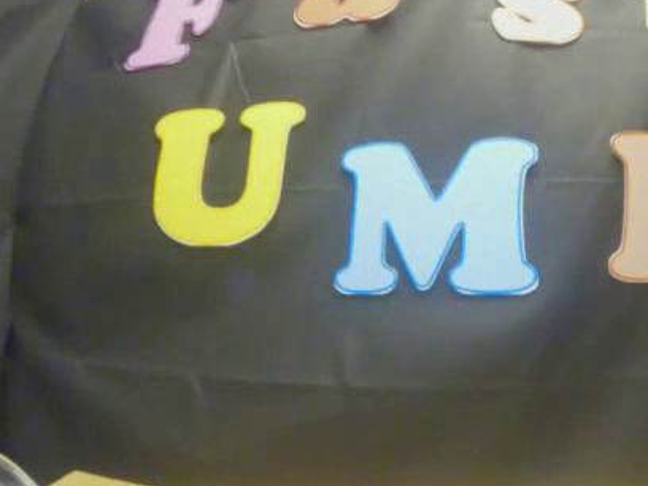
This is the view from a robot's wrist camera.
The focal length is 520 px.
<question>As seen in the photo, which lies farther from the camera: the spot at (178, 312) or the spot at (477, 426)?</question>
<answer>the spot at (178, 312)</answer>
<question>How far away does the spot at (254, 159) sit from the point where this was shot?</question>
<answer>about 93 cm</answer>
<question>From the camera, how far is the spot at (443, 175)?</question>
<answer>about 83 cm</answer>
